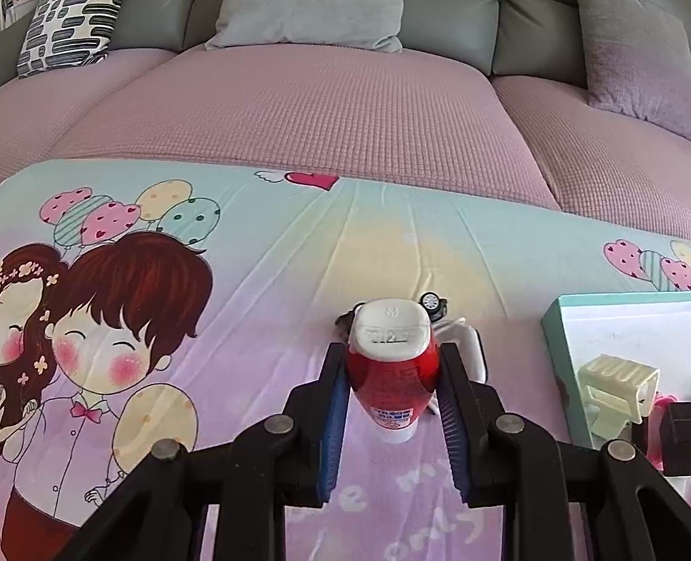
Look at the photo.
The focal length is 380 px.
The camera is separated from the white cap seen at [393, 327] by 0.113 meters.
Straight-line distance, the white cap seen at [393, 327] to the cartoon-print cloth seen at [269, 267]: 0.186 meters.
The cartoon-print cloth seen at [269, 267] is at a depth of 0.282 meters.
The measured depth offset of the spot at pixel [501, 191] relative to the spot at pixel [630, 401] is 0.238 meters.
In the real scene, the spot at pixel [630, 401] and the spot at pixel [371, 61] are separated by 0.647 meters, point to point.
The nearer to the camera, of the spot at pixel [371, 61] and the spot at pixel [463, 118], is the spot at pixel [463, 118].
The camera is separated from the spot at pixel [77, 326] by 0.231 meters.
